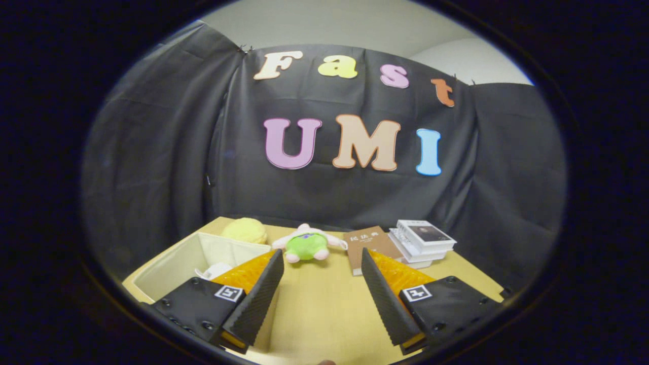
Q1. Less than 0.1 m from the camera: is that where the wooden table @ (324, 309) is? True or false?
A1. false

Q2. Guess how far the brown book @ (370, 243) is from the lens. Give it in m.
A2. Roughly 0.570 m.

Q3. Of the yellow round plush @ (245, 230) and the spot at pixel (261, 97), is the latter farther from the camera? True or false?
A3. true

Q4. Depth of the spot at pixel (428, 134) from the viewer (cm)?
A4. Its depth is about 83.3 cm.

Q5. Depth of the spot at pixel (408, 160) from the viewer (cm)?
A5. About 86.4 cm from the camera.

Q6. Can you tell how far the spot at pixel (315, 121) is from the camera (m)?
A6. 0.831 m or so.

